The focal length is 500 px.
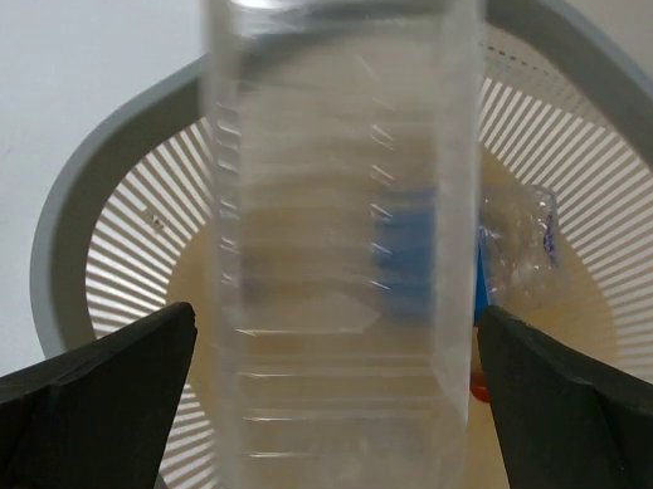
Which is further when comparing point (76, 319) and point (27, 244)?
point (27, 244)

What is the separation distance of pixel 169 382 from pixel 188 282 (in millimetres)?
148

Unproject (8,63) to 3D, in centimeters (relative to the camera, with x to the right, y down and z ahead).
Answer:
(-34.8, -19.8, 55.7)

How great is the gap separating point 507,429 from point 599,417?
49 millimetres

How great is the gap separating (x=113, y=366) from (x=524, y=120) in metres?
0.453

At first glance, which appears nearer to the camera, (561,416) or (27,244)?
(561,416)

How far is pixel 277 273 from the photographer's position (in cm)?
21.4

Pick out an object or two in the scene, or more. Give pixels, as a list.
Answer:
- blue-labelled bottle [412,236]
- crumpled clear bottle [521,236]

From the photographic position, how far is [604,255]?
1.441 feet

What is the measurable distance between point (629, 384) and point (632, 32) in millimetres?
506

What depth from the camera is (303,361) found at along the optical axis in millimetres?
211

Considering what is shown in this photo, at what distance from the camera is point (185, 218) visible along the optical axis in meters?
0.257

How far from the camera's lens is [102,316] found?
0.681 ft

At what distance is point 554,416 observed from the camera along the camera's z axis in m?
0.090

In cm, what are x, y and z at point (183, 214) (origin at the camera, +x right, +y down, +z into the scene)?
(-7.2, -1.5, 25.4)

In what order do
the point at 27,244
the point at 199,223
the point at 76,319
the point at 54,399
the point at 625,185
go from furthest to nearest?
the point at 27,244
the point at 625,185
the point at 199,223
the point at 76,319
the point at 54,399

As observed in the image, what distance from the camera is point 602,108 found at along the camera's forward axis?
21.3cm

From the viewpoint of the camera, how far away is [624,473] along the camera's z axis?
66 millimetres
